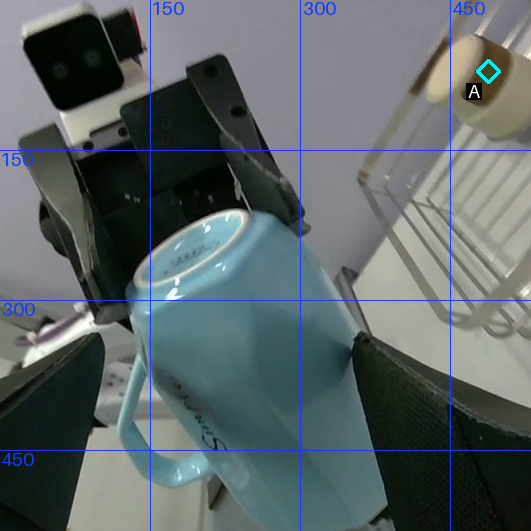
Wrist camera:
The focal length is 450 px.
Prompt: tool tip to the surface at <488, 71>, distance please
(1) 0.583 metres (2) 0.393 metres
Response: (2) 0.393 metres

